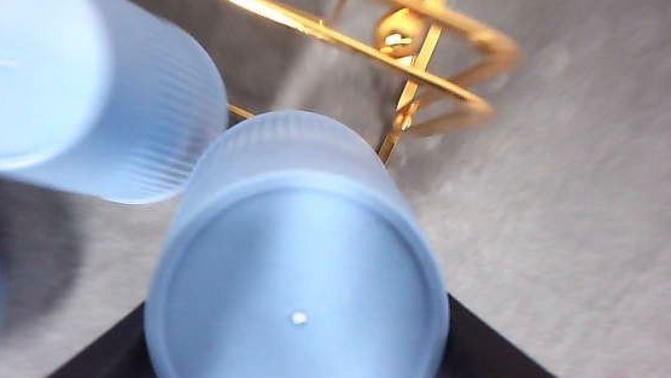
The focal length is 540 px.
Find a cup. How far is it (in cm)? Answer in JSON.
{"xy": [297, 306], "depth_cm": 9.7}
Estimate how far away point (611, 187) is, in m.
0.269
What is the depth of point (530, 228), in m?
0.274
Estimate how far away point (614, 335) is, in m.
0.276
